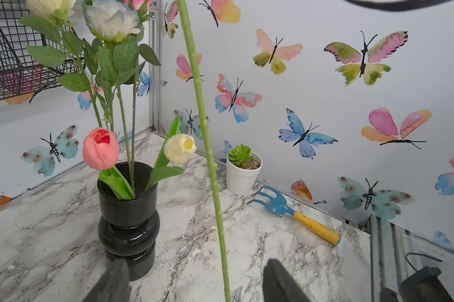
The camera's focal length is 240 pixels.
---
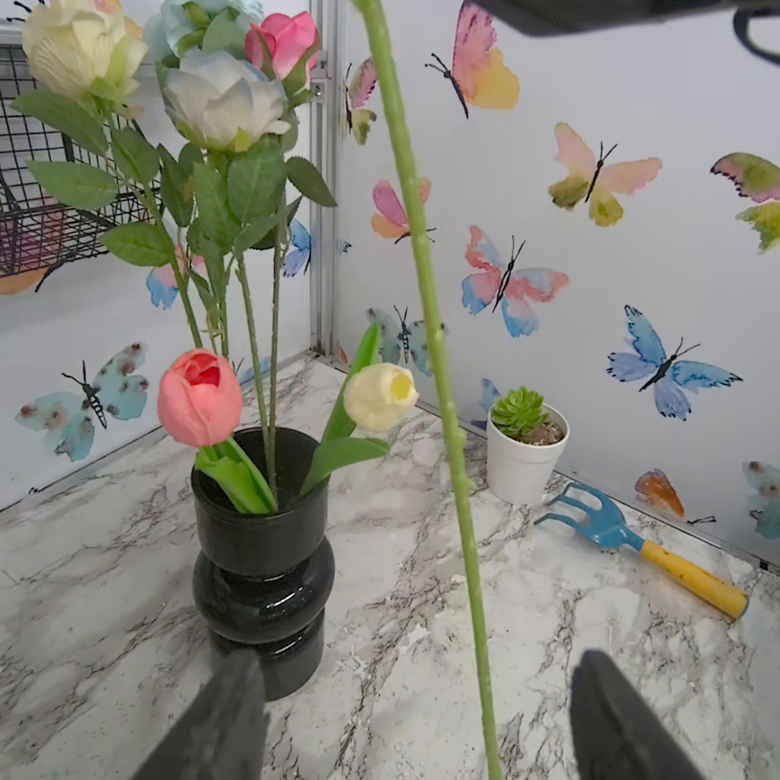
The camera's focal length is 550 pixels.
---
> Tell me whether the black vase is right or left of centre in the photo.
left
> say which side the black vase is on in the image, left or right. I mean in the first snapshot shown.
left
